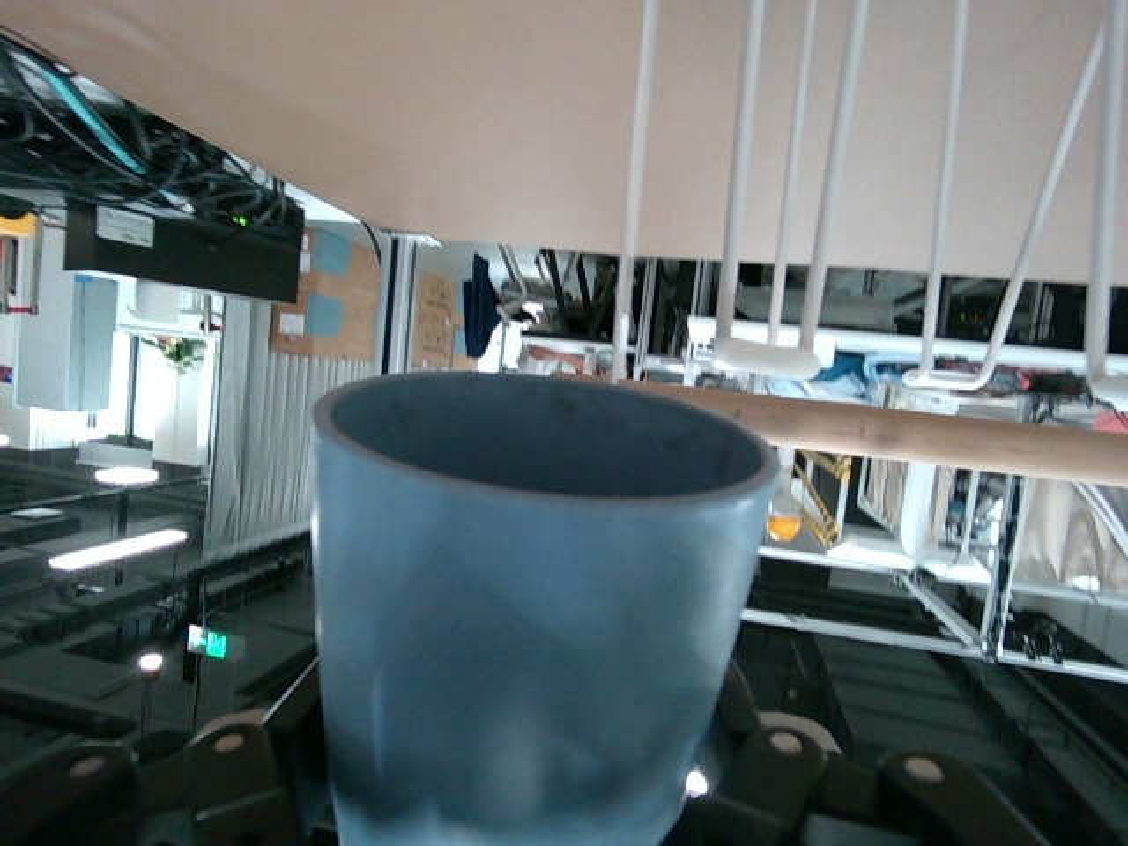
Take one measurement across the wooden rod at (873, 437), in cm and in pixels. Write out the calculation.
Actual size ≈ 1.3 cm
Opposite edges: (871, 457), (877, 408)
Size in the image = √((877 - 871)² + (457 - 408)²) = 49 px
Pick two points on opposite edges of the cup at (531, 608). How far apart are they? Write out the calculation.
Actual size ≈ 7.4 cm
Opposite edges: (316, 608), (741, 608)
Size in the image = 741 - 316 = 425 px
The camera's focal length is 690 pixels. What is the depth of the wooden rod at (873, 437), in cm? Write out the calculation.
Distance = focal length × actual size / size in the image = 690 × 1.3 / 49 = 18.3 cm
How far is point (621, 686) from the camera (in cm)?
10.6
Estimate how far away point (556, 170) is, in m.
0.549
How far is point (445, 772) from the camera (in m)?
0.109
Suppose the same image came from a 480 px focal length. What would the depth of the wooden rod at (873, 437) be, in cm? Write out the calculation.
Distance = focal length × actual size / size in the image = 480 × 1.3 / 49 = 12.7 cm
